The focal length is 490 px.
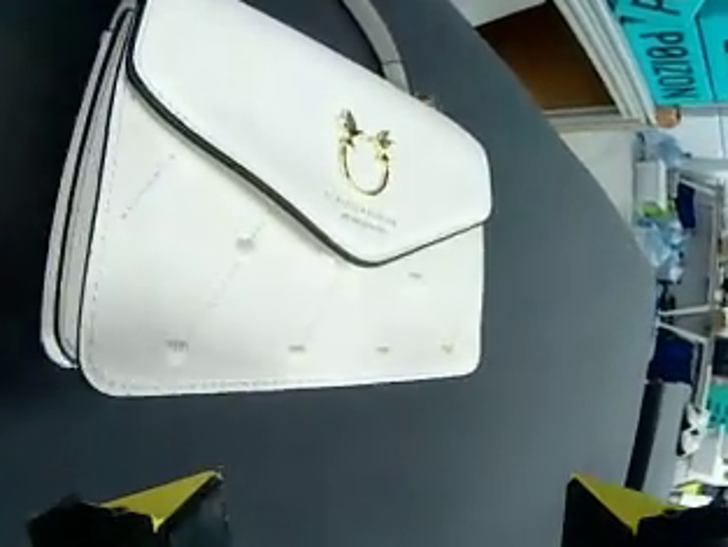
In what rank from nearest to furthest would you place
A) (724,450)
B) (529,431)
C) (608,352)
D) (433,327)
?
(433,327), (529,431), (608,352), (724,450)

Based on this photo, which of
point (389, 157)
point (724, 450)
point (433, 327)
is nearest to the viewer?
point (389, 157)

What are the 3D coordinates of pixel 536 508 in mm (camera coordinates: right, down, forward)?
(195, 267, 492)

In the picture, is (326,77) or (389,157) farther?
(389,157)

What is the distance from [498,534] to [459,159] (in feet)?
1.235

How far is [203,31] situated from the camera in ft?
0.450

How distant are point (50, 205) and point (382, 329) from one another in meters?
0.139

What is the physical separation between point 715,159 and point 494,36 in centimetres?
389.6

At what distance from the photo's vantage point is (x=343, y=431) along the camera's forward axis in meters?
0.266

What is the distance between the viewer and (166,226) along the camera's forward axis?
0.128 metres

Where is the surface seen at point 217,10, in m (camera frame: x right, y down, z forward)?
(-0.049, -0.087, 0.141)

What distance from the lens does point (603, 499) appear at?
8.5 centimetres

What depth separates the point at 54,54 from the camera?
5.77 inches

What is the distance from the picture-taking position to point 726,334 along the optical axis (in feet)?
12.873

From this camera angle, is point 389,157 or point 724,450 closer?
point 389,157

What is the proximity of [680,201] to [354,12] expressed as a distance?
198.44 inches

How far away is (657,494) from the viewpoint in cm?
139.6

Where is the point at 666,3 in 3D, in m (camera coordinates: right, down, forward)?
(0.509, -0.485, 0.643)

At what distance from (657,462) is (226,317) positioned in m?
1.585

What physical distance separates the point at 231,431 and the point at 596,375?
562 mm

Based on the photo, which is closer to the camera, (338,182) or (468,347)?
(338,182)

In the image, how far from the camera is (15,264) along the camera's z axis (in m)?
0.143

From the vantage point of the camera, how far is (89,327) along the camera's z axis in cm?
10.9
